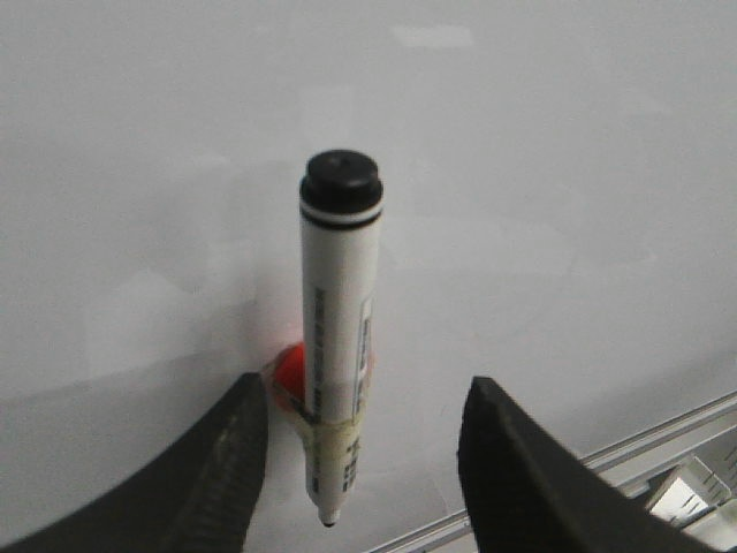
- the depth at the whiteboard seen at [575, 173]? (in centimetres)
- Roughly 17.5 cm
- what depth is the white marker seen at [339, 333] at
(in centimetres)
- Roughly 11.5 cm
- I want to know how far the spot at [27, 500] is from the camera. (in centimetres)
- Roughly 14.2 cm
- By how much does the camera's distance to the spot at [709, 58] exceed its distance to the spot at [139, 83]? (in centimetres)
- Roughly 8.0 cm
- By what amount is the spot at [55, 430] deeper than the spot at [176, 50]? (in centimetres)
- Roughly 3.2 cm
